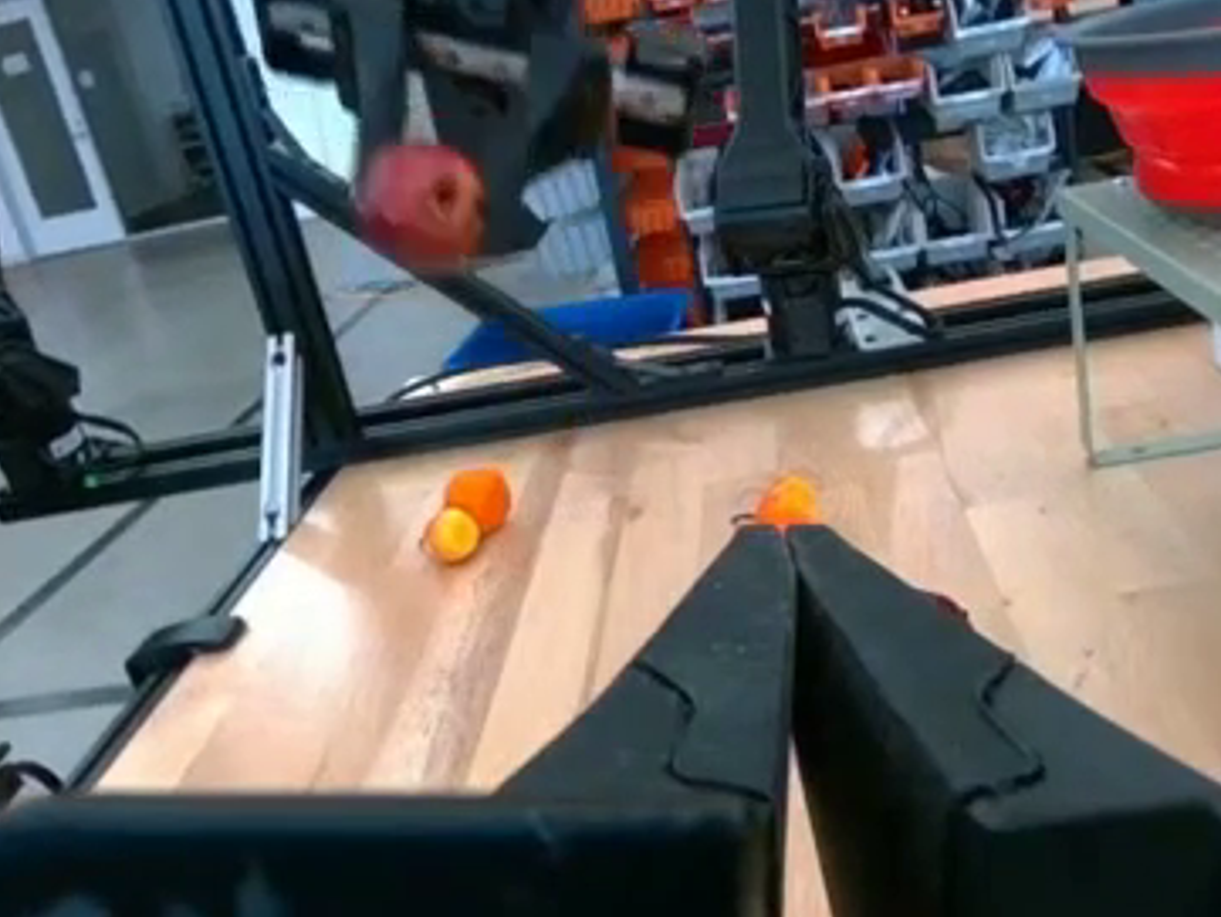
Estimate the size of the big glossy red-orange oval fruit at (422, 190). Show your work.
Real span ≈ 4.5 cm
Endpoints: (422, 147), (422, 269)
Apparent span = 269 − 147 = 122 px
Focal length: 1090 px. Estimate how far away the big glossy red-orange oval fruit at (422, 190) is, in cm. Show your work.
Depth = focal length × real span ÷ apparent span = 1090 × 4.5 ÷ 122 = 40.2 cm
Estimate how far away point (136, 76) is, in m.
4.831
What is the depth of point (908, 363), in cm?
78.4
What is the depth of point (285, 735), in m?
0.512
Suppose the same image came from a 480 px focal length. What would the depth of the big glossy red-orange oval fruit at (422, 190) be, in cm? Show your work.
Depth = focal length × real span ÷ apparent span = 480 × 4.5 ÷ 122 = 17.7 cm
